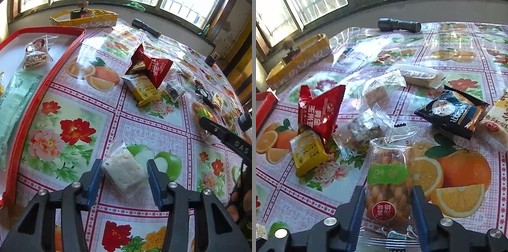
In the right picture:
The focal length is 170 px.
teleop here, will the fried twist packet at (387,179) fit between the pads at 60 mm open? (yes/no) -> yes
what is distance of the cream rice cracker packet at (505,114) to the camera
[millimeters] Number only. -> 133
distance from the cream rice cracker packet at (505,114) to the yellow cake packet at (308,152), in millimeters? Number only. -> 220
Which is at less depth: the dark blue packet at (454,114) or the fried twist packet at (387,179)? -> fried twist packet
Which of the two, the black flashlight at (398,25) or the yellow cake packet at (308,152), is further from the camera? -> black flashlight
